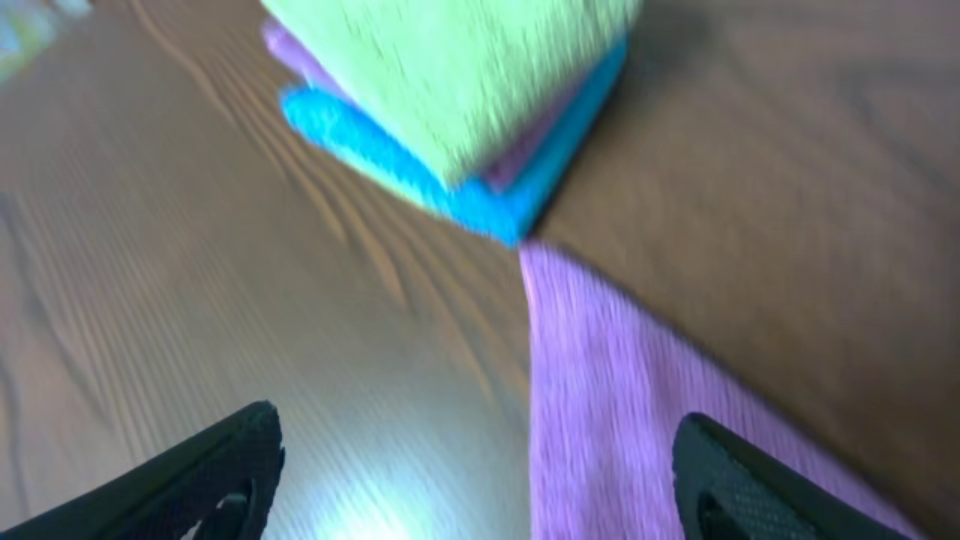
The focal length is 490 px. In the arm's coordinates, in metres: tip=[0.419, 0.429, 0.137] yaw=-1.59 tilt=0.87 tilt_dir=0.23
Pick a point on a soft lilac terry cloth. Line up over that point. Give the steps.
Soft lilac terry cloth: at (621, 375)
Going straight down, the gripper lands at: (562, 463)
Error right in the picture ~ 0.029 m
Error up in the picture ~ 0.037 m
Picture right, in the arm's axes = (cos(yaw), sin(yaw)) = (cos(-1.59), sin(-1.59)) = (-0.019, -1.000)
Picture up, in the arm's axes = (-sin(yaw), cos(yaw)) = (1.000, -0.019)
Move = error right * picture right + error up * picture up = 0.029 * (-0.019, -1.000) + 0.037 * (1.000, -0.019) = (0.036, -0.030) m
New position = tip + move = (0.419, 0.429) + (0.036, -0.030) = (0.455, 0.399) m
Length of the move = sqrt(0.036**2 + (-0.030)**2) = 0.047 m
Already lined up (within 0.02 m)? 0.047 >= 0.02, so no
